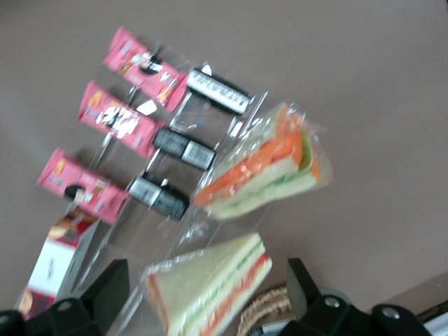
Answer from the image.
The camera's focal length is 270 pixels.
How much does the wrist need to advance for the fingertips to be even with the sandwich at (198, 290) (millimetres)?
Roughly 88 millimetres ahead of the tips.
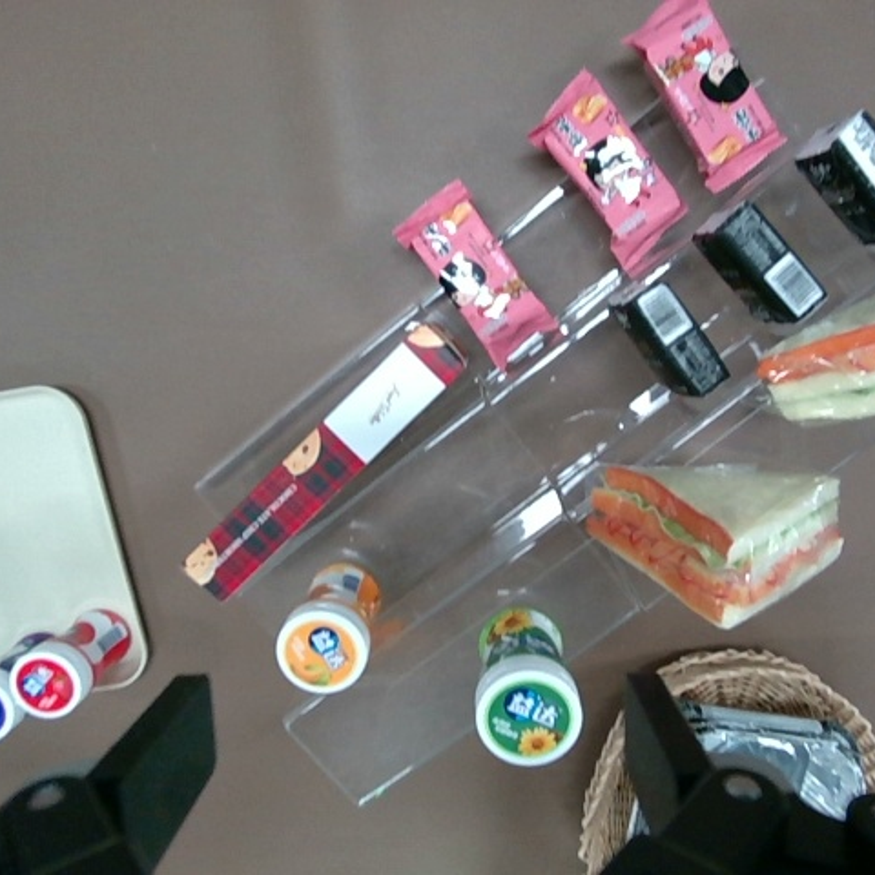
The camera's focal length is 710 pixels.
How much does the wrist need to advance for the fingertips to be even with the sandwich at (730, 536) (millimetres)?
Roughly 159 millimetres ahead of the tips.
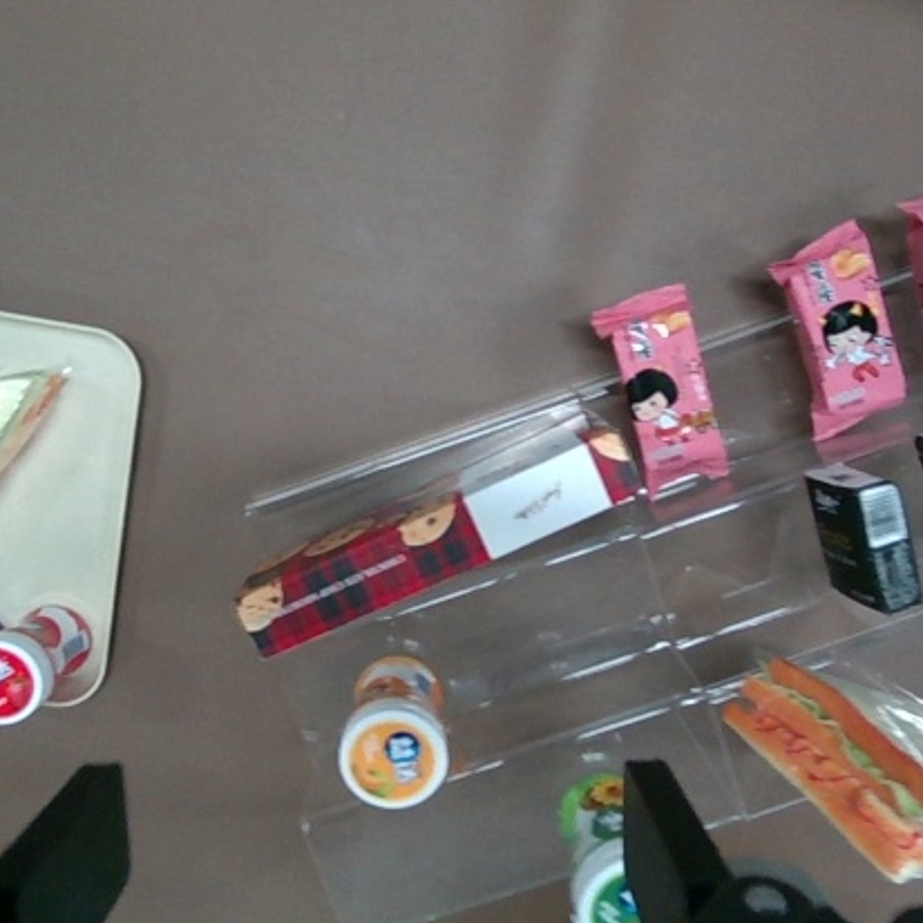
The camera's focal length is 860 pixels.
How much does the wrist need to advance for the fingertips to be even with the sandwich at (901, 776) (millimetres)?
Roughly 201 millimetres ahead of the tips.
